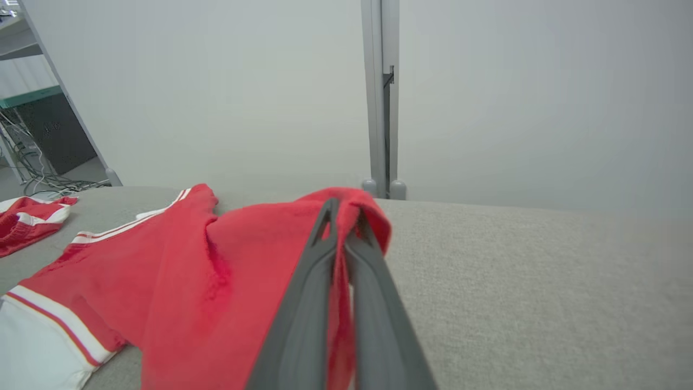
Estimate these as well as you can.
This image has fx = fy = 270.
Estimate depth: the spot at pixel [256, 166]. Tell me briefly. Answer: About 73.5 cm from the camera.
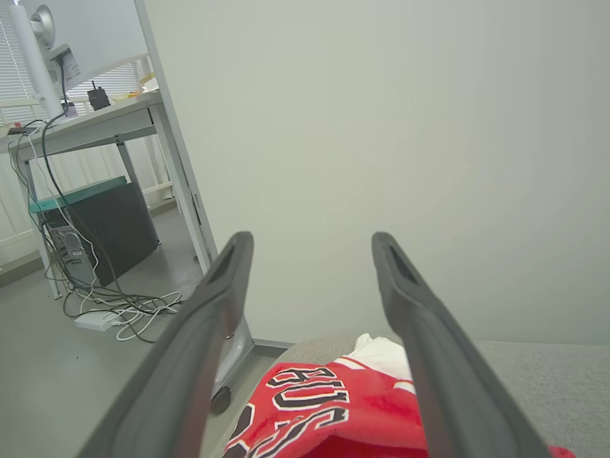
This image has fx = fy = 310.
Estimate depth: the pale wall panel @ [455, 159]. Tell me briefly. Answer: About 51.2 cm from the camera.
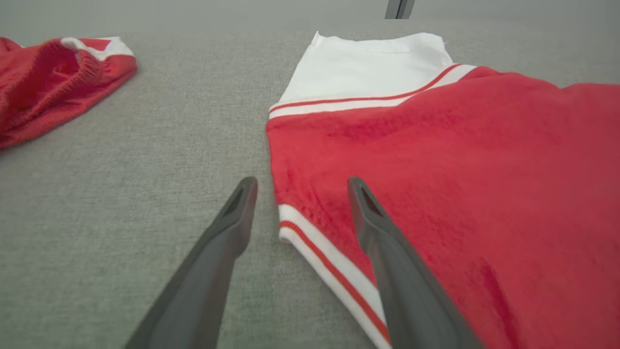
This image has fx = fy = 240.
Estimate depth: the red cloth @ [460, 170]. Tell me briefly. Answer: About 13.1 cm from the camera.
